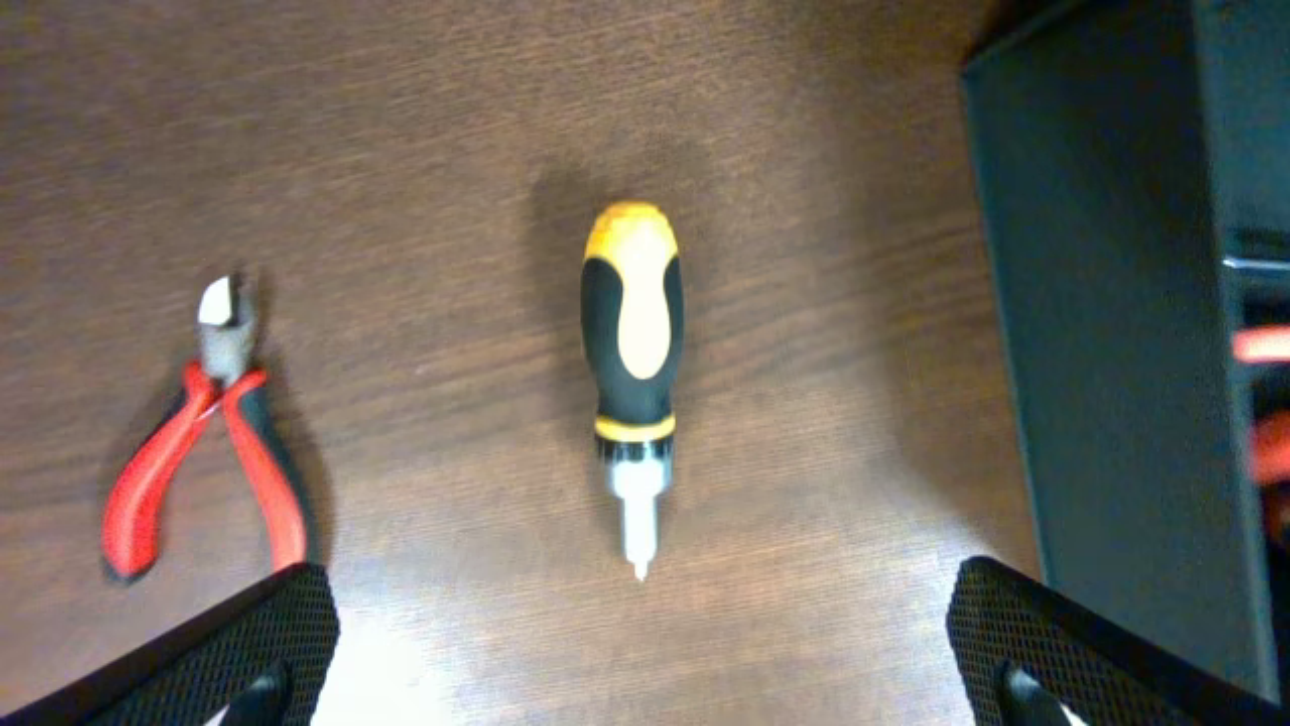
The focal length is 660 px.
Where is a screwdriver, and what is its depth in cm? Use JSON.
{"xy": [633, 309], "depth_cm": 17.9}
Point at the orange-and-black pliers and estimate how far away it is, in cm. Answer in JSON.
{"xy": [222, 382], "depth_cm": 20.5}
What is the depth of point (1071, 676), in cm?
7.0
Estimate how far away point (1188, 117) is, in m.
0.13
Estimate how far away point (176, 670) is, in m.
0.07
